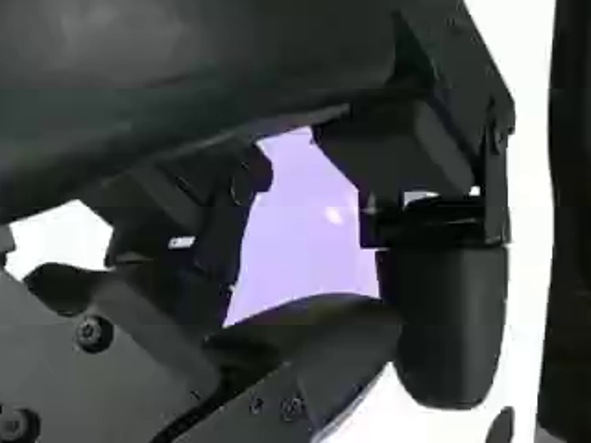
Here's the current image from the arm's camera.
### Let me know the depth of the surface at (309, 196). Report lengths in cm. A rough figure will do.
around 39 cm

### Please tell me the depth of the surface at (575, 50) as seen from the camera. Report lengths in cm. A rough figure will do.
around 88 cm

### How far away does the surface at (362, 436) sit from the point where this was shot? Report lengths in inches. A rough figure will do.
around 19 in

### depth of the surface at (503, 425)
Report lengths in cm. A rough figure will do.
around 66 cm

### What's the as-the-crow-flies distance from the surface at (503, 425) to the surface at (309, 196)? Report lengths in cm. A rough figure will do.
around 39 cm

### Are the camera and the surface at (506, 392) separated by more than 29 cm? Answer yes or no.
yes

